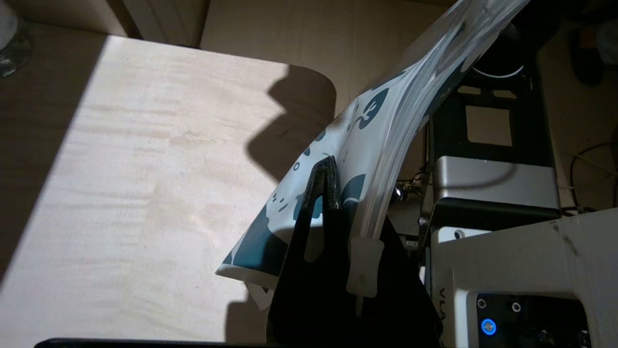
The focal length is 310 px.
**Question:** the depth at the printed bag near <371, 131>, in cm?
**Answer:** 9.2 cm

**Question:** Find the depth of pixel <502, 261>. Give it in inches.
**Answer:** 9.0 in

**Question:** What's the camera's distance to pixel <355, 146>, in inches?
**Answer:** 3.9 in

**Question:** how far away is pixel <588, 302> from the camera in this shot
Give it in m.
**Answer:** 0.156 m

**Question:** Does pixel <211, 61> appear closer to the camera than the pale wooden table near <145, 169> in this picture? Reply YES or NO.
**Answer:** NO

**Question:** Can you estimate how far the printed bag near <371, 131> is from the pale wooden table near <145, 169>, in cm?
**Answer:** 20.4 cm

